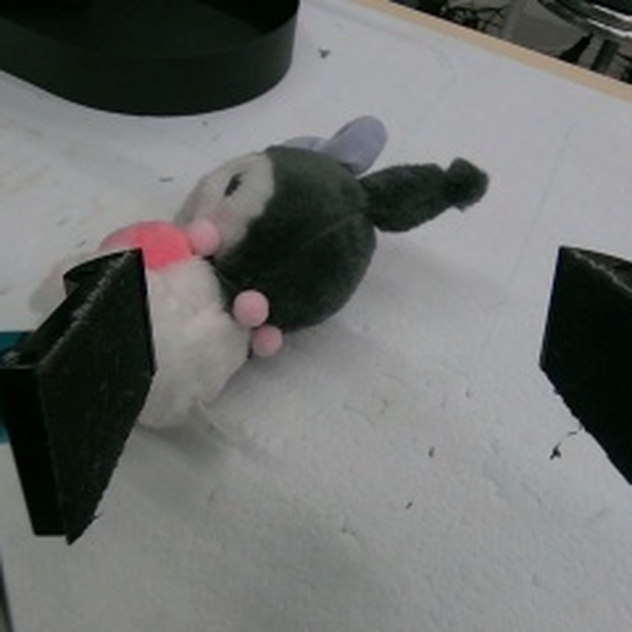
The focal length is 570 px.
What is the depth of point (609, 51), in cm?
96.4
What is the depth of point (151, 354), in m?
0.104
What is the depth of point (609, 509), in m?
0.171
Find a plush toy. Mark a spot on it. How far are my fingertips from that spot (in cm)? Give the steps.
Where the fingertips would meet: at (347, 348), depth ≈ 11.2 cm
Plush toy: at (259, 259), depth ≈ 15.5 cm
Forward = object depth − fingertip depth = 15.5 − 11.2 = 4.3 cm
Right of the fingertips ≈ -2.0 cm
Down from the fingertips ≈ -2.2 cm
Distance = √(forward² + right² + down²) = √(4.3² + (-2.0)² + (-2.2)²) = 5.2 cm
